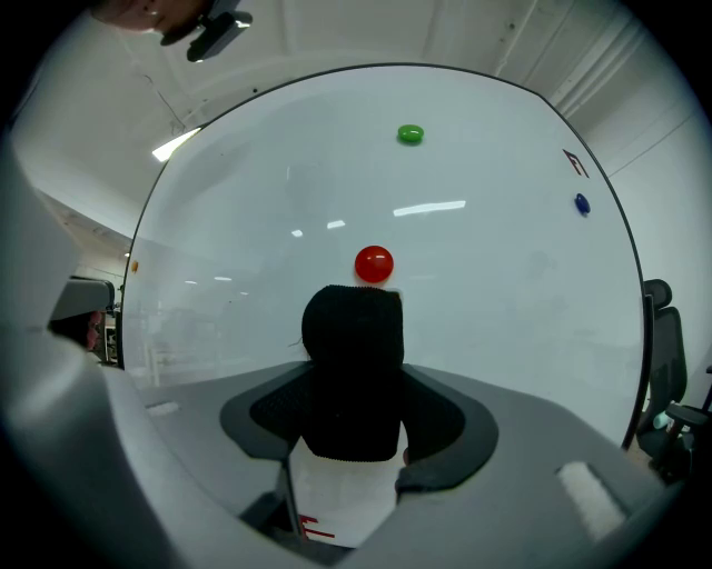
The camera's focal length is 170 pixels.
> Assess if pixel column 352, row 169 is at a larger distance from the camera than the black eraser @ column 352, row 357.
Yep.
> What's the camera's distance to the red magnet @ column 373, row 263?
0.124 meters.
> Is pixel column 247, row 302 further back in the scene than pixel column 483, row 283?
Yep.
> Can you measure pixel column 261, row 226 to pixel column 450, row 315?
0.194 meters.
